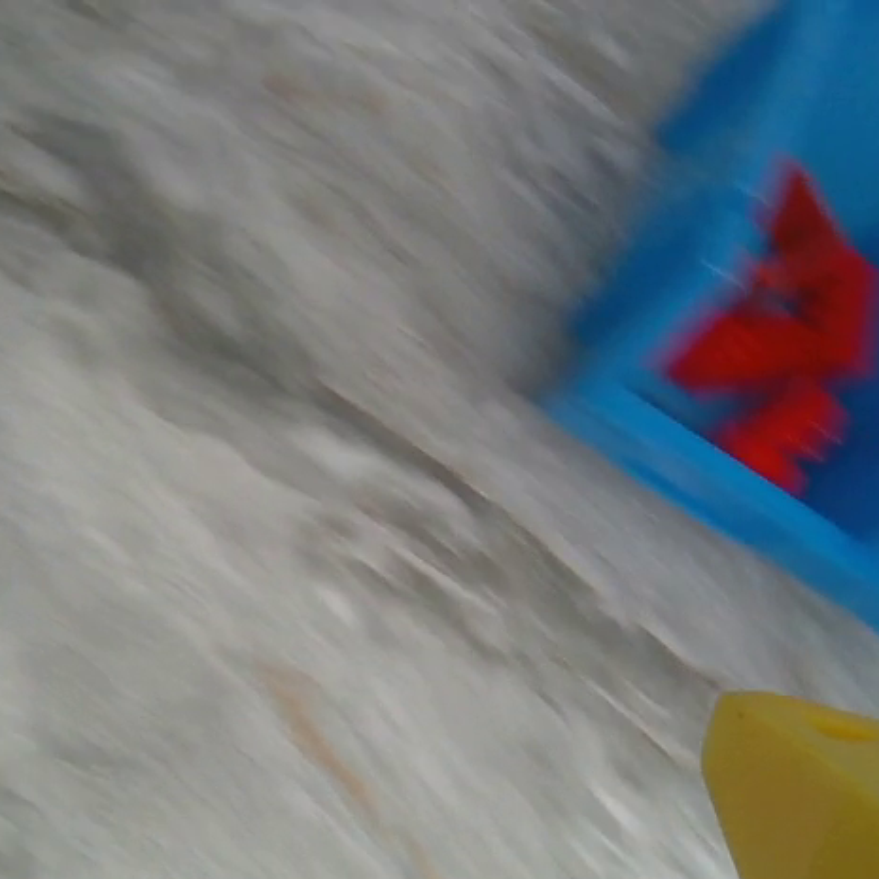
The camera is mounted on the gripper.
Does the TCP fall short of the blue bin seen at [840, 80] after 0.6 metres along its heading? (Y/N)
N.
How far is the blue bin from the tool's pointing line, up or down, in the wrist camera image? [m]
up by 0.082
Say whether the blue bin is left of the gripper. (Y/N)
N.
